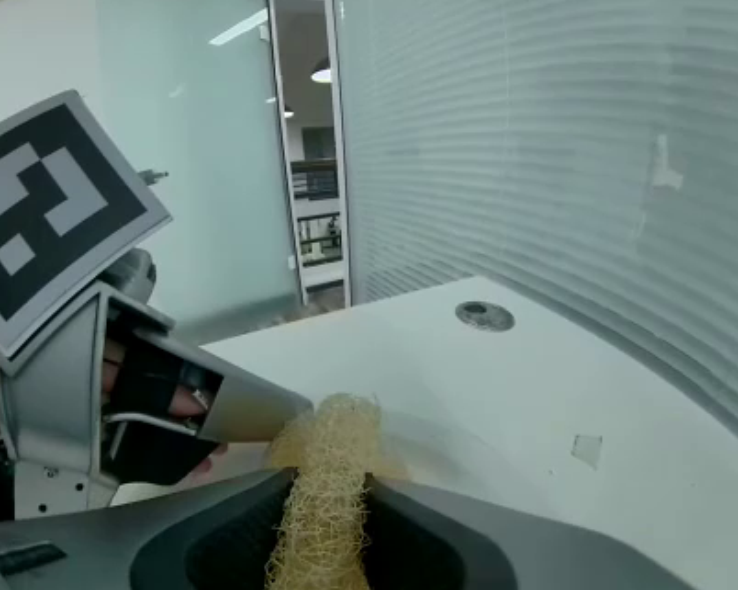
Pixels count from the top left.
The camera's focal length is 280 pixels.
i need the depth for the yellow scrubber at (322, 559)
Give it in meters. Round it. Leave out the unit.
0.07
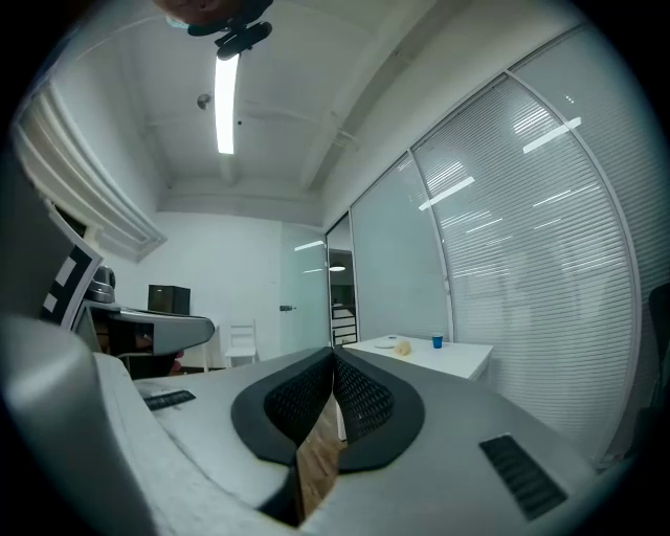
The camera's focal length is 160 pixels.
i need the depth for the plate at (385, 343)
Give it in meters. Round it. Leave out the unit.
0.98
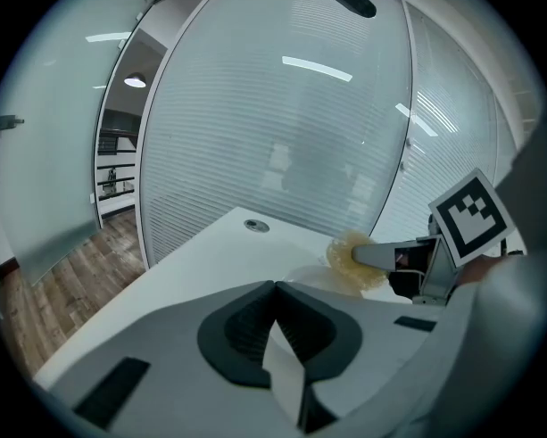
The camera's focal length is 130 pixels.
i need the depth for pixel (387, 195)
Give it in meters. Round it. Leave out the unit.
0.40
